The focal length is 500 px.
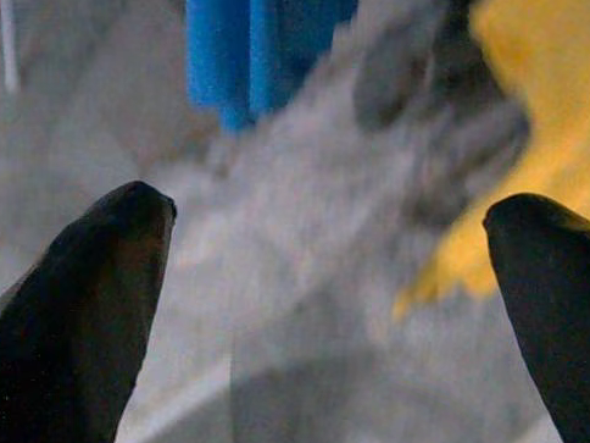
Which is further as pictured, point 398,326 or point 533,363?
point 398,326

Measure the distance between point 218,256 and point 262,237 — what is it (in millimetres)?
67

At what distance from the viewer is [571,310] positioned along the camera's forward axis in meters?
0.074

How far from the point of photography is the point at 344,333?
66.1 centimetres

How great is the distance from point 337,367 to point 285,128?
13.94 inches

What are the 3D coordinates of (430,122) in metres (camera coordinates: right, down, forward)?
(0.210, -0.153, 0.762)

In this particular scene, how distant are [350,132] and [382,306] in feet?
0.870

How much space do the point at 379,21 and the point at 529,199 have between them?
0.816 meters

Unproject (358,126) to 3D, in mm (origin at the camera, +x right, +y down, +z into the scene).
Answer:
(98, -146, 758)

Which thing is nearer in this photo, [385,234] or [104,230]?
[104,230]

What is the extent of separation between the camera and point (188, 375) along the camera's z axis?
2.126 feet

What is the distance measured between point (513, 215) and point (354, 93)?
28.23 inches

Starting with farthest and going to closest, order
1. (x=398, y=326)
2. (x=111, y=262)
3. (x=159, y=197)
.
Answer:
(x=398, y=326)
(x=159, y=197)
(x=111, y=262)

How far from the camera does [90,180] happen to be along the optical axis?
742 mm

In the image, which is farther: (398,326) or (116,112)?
(116,112)

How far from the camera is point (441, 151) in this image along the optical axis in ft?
2.440

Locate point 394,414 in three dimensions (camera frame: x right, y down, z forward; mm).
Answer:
(124, 240, 631)

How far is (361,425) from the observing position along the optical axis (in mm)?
627

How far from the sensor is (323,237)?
0.700 m

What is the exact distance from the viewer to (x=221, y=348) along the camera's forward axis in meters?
0.657

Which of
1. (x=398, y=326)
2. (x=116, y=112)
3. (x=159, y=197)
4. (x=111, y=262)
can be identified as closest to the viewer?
(x=111, y=262)

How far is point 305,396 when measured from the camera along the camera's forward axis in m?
0.638
